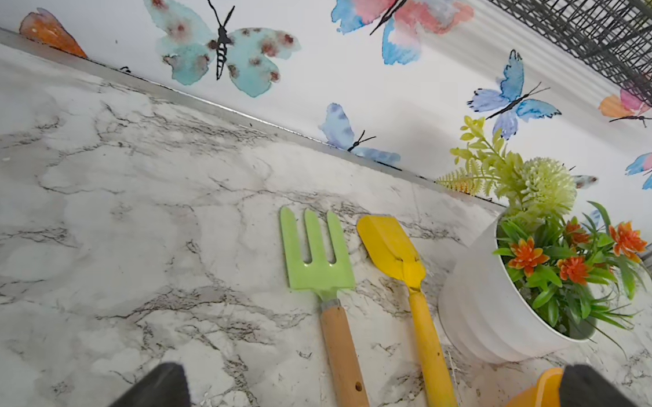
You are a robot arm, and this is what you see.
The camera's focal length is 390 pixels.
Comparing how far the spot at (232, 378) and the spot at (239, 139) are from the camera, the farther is the spot at (239, 139).
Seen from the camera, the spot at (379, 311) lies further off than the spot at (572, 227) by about fifty-nine millimetres.
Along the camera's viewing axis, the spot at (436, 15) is four hundred six millimetres out.
